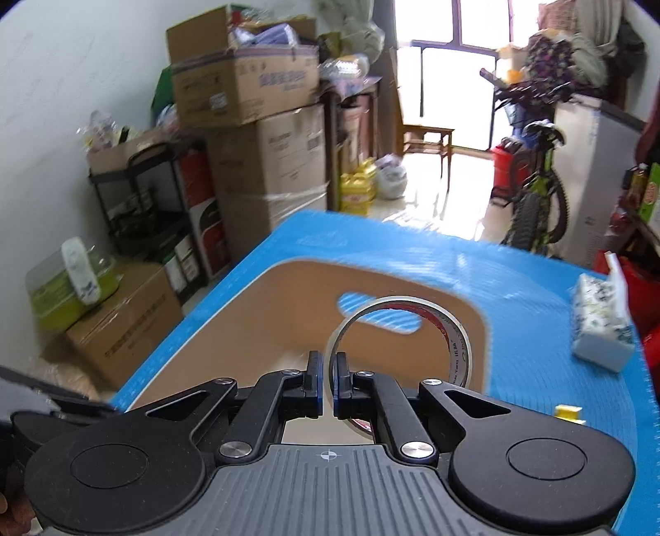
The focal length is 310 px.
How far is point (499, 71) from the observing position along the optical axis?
1.961m

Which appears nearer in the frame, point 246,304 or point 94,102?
point 246,304

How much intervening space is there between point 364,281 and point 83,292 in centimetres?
84.0

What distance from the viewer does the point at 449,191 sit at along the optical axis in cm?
187.3

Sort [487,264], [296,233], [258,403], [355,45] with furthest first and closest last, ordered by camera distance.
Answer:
[355,45], [296,233], [487,264], [258,403]

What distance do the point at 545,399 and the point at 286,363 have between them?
0.299 meters

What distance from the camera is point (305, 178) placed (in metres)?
1.099

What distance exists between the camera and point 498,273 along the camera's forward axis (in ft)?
1.457

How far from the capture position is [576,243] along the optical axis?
1.116m

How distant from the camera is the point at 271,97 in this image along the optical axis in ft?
2.587

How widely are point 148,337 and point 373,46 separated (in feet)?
5.901

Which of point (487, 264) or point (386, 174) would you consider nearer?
point (487, 264)

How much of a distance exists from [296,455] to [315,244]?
48.7cm

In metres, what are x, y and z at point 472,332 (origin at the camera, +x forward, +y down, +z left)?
(0.225, 0.033, -0.114)

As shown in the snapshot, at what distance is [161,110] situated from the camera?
1.006 metres

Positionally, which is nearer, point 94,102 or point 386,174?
point 94,102

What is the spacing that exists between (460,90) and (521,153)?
1702mm

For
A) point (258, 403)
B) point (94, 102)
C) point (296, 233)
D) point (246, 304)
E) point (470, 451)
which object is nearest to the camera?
point (470, 451)

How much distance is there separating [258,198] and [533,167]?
1.192 m

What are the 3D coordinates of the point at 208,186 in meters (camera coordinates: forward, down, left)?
(1.030, -0.380, 0.442)

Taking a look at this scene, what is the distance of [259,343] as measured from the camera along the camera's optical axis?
291 millimetres

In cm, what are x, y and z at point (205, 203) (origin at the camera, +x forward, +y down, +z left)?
(105.3, -32.1, 45.6)

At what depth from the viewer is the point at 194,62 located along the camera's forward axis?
63.6cm
